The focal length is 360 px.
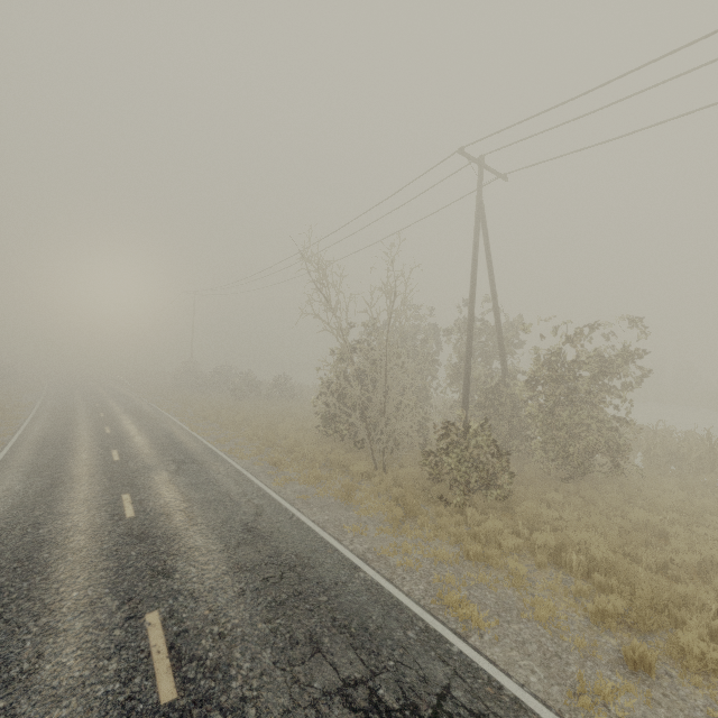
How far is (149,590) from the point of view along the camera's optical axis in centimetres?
615

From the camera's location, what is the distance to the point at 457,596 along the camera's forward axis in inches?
247

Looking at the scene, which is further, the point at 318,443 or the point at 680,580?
the point at 318,443

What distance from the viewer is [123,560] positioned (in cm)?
704

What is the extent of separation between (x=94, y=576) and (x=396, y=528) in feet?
20.8

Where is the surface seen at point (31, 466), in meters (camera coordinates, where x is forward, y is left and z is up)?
(12.94, 11.79, -3.86)

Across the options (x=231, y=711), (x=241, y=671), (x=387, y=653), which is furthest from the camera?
(x=387, y=653)

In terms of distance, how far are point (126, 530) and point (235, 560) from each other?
308 centimetres

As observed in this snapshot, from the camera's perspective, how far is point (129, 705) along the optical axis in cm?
415

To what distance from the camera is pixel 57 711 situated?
407 centimetres

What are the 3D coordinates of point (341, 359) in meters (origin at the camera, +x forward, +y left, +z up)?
(15.71, 0.76, -0.02)

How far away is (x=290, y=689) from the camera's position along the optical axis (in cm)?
439

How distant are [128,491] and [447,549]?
9070 millimetres

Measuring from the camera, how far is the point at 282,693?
433 cm

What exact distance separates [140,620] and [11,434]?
758 inches

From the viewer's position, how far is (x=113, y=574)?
658cm

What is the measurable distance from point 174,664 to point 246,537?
3369 mm

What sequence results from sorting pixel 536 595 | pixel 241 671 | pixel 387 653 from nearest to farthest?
pixel 241 671
pixel 387 653
pixel 536 595

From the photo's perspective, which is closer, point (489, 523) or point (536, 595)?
point (536, 595)

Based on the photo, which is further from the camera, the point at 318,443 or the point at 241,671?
the point at 318,443

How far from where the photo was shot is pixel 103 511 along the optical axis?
923 cm

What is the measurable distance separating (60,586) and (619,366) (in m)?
15.1
